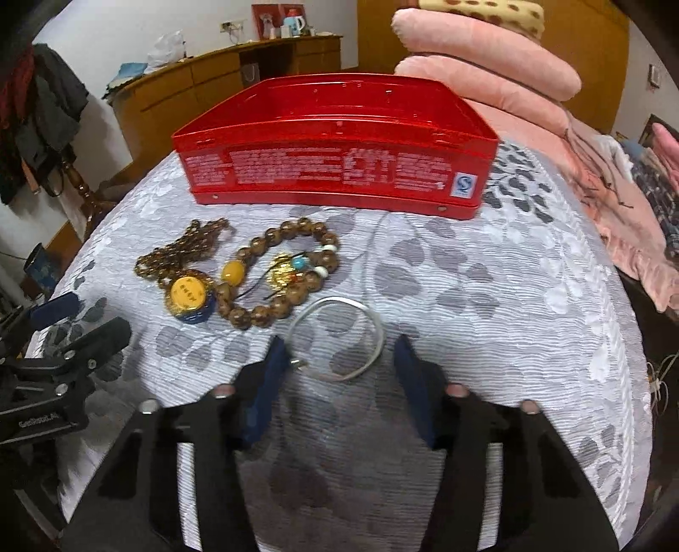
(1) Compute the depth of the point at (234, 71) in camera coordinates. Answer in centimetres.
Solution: 117.2 centimetres.
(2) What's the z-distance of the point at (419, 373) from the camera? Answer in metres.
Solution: 0.085 metres.
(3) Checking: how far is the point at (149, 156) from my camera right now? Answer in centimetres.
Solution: 108.1 centimetres.
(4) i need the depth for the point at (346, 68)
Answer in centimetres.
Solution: 268.4 centimetres.
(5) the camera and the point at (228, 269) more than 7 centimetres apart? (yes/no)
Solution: Yes.
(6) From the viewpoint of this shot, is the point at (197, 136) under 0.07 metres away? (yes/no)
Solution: No.
